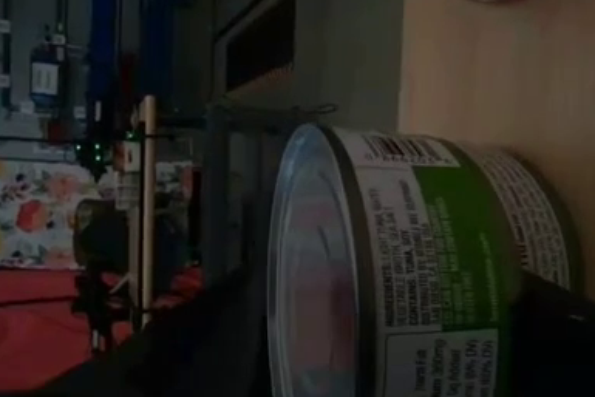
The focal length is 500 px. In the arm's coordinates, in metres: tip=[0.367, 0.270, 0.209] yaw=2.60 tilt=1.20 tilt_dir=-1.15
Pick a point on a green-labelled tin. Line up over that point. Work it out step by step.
Green-labelled tin: pixel (411, 305)
Spot straight below the gripper: (391, 289)
Error right in the image ≈ 0.019 m
Error up in the image ≈ -0.004 m
Image right, in the arm's axes = (cos(yaw), sin(yaw)) = (cos(2.60), sin(2.60)) = (-0.857, 0.516)
Image up, in the arm's axes = (-sin(yaw), cos(yaw)) = (-0.516, -0.857)
Move = error right × image right + error up × image up = 0.019 × (-0.857, 0.516) + (-0.004) × (-0.516, -0.857) = (-0.014, 0.013) m
Goal = tip + move = (0.367, 0.270) + (-0.014, 0.013) = (0.353, 0.283) m
Length of the move = √((-0.014)² + 0.013²) = 0.019 m
Lined up before moving (within 0.02 m)? 0.019 < 0.02, so yes
